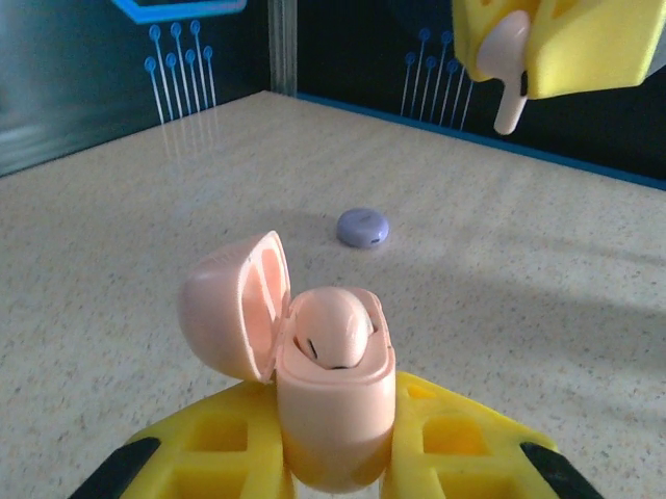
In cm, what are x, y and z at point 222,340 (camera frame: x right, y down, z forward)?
(-1.7, 1.4, 6.1)

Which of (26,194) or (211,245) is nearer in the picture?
(211,245)

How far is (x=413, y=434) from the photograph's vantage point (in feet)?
0.206

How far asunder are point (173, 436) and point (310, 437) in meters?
0.022

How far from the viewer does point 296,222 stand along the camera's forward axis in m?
0.417

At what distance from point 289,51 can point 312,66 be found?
0.050 meters

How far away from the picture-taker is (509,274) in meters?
0.364

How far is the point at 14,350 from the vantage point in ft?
0.898

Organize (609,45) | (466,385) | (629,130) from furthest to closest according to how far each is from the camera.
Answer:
1. (629,130)
2. (466,385)
3. (609,45)

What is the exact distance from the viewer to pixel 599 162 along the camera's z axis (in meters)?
0.592

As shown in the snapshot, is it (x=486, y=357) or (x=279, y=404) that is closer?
(x=279, y=404)

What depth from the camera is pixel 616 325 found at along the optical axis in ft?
1.044

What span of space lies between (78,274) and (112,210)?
0.342 feet

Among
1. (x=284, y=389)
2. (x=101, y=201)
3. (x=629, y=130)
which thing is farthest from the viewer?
(x=629, y=130)

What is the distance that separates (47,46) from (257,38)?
1.180 feet

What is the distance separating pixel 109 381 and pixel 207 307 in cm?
24.4

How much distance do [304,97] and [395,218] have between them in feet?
1.566

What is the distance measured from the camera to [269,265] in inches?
3.54

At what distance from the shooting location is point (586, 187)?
51.3 centimetres

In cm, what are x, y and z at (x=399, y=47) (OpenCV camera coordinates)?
(11.0, -33.6, 67.0)

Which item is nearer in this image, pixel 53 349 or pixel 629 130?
pixel 53 349

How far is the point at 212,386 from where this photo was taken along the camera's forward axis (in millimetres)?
260

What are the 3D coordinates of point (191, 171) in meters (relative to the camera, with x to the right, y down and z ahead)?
(-0.175, -0.097, 0.501)
